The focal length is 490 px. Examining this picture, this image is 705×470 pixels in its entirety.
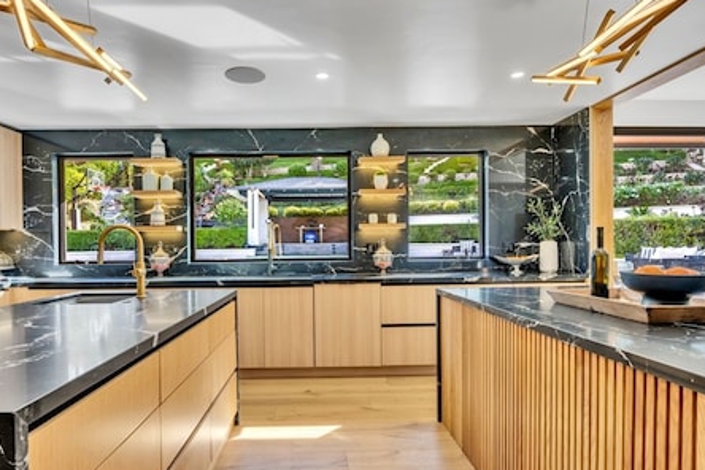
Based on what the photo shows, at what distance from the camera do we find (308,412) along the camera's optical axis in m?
3.39

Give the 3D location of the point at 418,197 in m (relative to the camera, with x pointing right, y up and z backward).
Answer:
(0.68, 0.38, -5.14)

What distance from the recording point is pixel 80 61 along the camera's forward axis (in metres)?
2.02

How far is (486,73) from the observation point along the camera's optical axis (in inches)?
137

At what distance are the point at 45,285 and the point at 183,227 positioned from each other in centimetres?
132

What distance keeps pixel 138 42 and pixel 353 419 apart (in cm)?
266

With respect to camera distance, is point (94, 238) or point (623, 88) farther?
point (94, 238)

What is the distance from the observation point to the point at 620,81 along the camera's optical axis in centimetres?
369

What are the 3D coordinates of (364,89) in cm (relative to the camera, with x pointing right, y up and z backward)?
(8, 109, -373)

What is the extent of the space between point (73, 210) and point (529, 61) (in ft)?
14.5

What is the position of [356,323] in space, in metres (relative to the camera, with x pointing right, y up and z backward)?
(0.03, -0.79, -4.37)

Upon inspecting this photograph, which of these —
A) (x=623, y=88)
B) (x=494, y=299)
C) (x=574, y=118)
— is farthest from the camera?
(x=574, y=118)

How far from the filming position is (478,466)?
2438mm

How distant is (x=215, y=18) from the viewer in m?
2.50

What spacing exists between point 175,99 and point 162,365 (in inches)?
107

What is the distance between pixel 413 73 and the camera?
3.43 meters

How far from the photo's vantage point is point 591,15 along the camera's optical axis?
2597 millimetres

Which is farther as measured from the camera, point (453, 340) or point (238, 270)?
point (238, 270)

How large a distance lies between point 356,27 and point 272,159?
99.1 inches

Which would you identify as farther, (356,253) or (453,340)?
(356,253)

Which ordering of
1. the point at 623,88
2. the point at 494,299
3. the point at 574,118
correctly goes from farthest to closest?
the point at 574,118, the point at 623,88, the point at 494,299

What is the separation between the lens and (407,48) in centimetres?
298

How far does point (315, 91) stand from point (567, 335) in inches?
110
